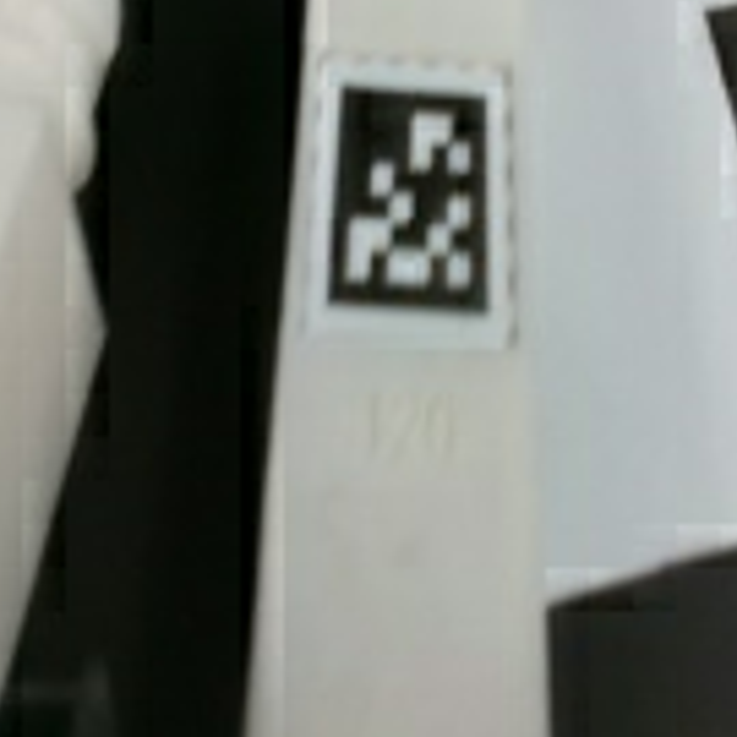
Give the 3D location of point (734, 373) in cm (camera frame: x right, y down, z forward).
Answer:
(5.8, 0.1, 13.3)

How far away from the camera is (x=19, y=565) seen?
0.120 meters

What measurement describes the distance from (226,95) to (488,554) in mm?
81

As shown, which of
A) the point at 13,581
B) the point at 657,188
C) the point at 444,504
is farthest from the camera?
the point at 657,188

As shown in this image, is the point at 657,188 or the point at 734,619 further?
the point at 657,188

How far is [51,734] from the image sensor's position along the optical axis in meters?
0.077

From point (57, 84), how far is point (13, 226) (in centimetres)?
2.1

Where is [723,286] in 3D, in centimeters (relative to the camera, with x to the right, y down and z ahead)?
(5.8, -0.8, 13.8)

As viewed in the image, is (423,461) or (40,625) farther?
(40,625)

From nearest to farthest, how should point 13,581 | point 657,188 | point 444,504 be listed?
1. point 444,504
2. point 13,581
3. point 657,188

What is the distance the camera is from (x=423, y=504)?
9.4 cm

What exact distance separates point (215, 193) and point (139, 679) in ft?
0.158

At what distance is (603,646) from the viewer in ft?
0.395

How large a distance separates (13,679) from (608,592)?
8.2 cm

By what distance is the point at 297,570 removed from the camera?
3.64 inches

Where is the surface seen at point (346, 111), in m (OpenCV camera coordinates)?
(-0.003, -0.019, 0.113)

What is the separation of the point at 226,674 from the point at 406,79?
0.171 feet

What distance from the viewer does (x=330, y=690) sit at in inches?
3.46

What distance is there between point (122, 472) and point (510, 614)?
6.6 centimetres

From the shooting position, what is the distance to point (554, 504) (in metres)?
0.127

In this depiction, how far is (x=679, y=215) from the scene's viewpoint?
0.143m

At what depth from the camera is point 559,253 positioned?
14.1 centimetres

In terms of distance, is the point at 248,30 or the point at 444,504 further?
the point at 248,30
